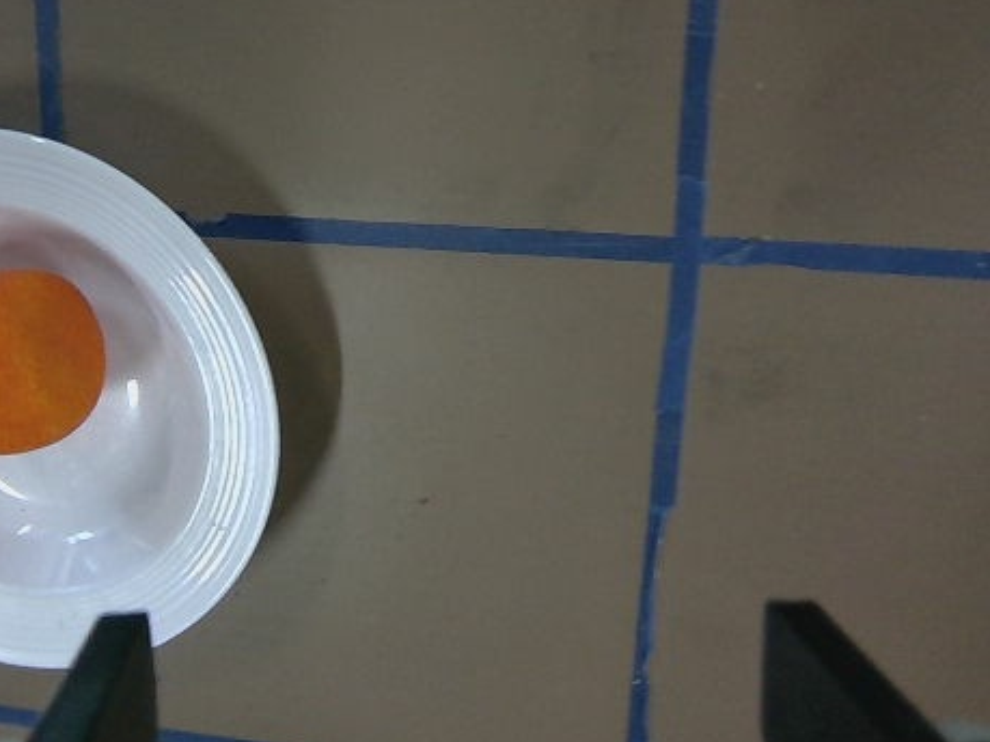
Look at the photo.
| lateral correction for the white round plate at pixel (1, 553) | left |
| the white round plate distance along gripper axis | 262 mm |
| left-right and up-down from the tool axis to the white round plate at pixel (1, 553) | left 175 mm and down 89 mm |
